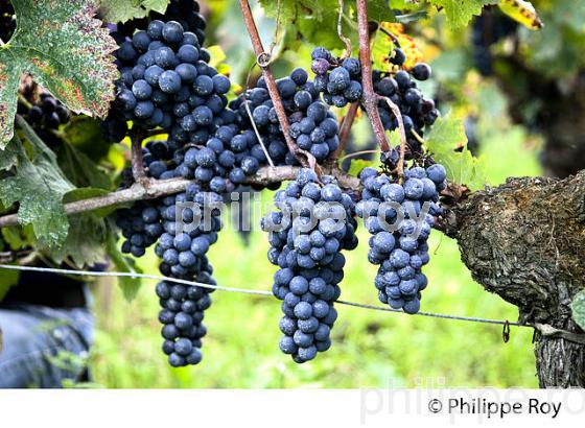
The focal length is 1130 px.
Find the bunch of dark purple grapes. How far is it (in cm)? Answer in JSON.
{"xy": [308, 260], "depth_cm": 90.6}
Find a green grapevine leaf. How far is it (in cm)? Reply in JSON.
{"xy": [454, 158], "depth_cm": 102.5}
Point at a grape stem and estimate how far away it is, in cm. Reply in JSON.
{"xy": [402, 136], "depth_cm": 93.8}
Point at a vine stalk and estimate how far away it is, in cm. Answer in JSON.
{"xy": [346, 129], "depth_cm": 102.6}
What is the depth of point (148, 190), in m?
1.024
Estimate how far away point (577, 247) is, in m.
0.917
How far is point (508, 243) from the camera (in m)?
0.928
